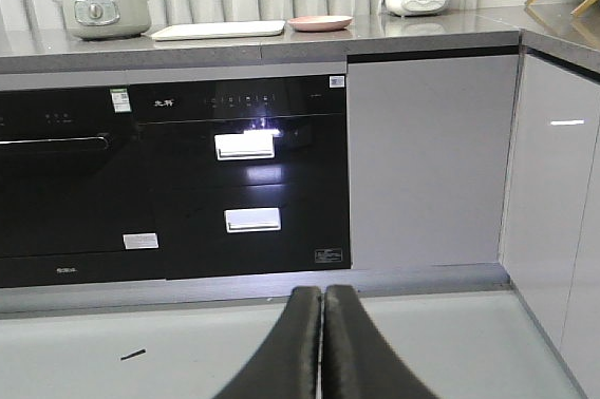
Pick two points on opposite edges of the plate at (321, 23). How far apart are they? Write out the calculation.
Real size ≈ 17.7 cm
Endpoints: (288, 23), (349, 23)
Size in pixels = 349 − 288 = 61 px
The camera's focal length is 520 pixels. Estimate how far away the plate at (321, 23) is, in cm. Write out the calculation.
Depth = focal length × real size / size in pixels = 520 × 17.7 / 61 = 150.9 cm
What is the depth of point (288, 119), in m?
1.47
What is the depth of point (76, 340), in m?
1.60
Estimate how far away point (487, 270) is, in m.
1.71
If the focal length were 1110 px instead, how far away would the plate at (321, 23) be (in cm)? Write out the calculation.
Depth = focal length × real size / size in pixels = 1110 × 17.7 / 61 = 322.1 cm
